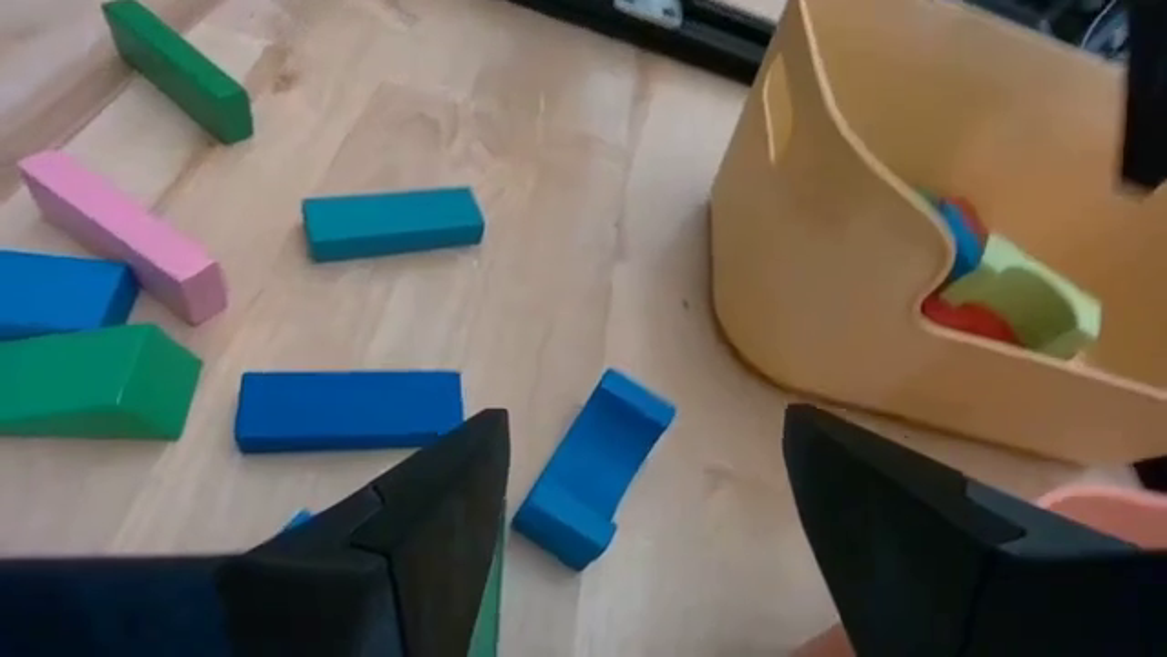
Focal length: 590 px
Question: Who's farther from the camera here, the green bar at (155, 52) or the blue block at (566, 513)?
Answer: Probably the green bar.

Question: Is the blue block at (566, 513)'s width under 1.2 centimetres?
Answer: No

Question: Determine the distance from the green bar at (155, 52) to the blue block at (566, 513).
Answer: Roughly 25.9 centimetres.

